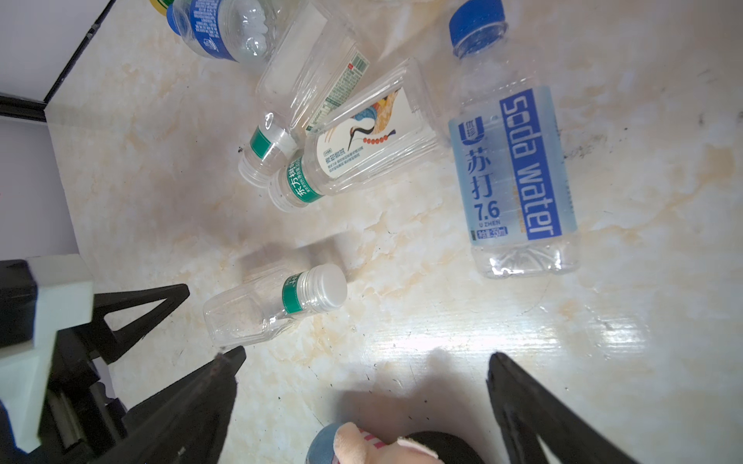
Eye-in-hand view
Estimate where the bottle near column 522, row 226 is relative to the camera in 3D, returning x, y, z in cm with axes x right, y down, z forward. (9.1, 0.3, 14.5)
